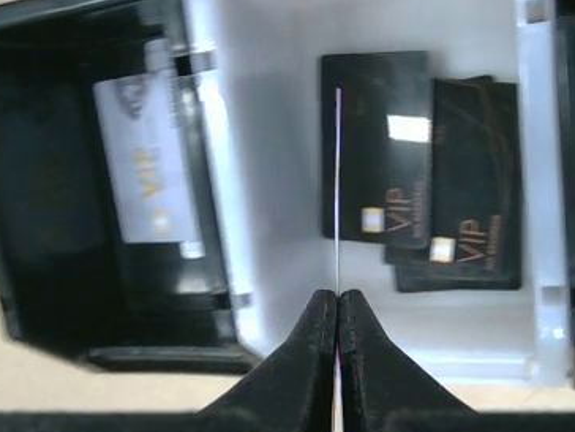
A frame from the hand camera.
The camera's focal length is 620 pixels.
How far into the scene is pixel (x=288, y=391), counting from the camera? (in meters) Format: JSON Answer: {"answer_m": 0.086}
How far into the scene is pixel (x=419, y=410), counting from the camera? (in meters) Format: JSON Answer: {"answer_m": 0.075}
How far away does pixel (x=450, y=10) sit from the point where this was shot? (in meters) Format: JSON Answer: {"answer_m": 0.256}
